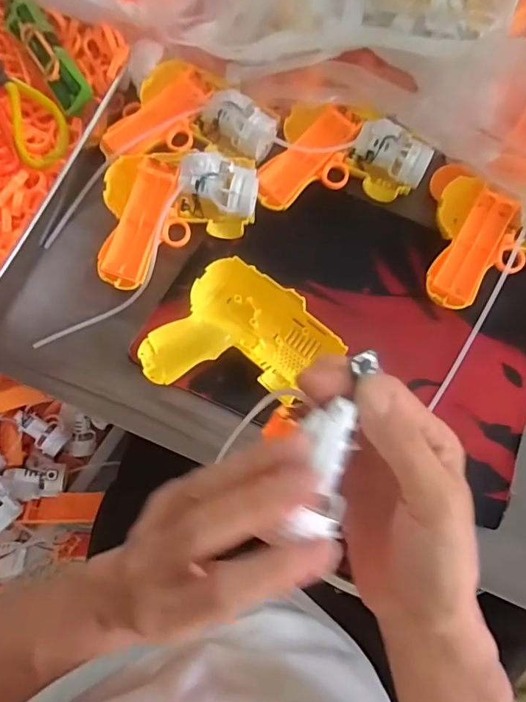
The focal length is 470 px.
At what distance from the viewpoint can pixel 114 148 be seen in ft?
1.411

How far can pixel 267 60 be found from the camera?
41.8 centimetres

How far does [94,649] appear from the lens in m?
0.244

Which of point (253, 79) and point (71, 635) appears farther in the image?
point (253, 79)

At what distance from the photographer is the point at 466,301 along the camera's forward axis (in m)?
0.391

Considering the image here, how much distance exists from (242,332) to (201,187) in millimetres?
130

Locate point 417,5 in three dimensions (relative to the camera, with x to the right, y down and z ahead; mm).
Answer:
(134, -299, 405)

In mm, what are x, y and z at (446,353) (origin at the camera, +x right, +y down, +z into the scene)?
(155, 3, 394)

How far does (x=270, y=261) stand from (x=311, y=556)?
1.740 feet

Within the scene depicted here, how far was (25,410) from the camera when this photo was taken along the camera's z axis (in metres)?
0.557

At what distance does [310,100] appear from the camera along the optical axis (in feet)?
1.448

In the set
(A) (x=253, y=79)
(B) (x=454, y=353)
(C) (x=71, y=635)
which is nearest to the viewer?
(C) (x=71, y=635)

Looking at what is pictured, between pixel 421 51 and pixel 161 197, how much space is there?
10.14 inches

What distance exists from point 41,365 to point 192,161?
216 millimetres

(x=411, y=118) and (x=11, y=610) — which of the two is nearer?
(x=11, y=610)

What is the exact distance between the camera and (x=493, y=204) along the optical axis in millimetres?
407

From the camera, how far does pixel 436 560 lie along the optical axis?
189 millimetres

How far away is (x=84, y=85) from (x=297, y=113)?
0.191 metres

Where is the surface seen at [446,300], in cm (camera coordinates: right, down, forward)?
(15.5, -4.3, 39.3)

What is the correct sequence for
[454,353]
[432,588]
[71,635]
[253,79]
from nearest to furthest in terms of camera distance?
[432,588] → [71,635] → [454,353] → [253,79]

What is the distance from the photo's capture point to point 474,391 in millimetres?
390

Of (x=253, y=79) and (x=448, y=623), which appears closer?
(x=448, y=623)

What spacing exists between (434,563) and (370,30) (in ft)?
1.427
